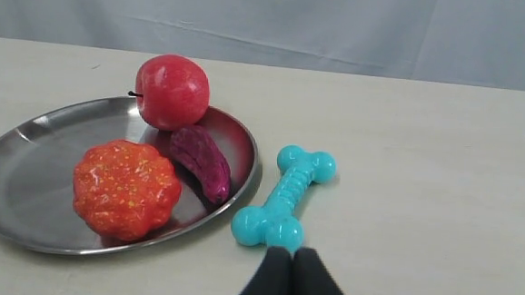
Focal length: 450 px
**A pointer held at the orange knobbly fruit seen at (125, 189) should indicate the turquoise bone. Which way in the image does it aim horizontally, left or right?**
Right.

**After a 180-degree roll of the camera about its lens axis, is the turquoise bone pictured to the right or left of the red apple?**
Left.

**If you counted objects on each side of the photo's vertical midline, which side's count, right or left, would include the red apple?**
Left.

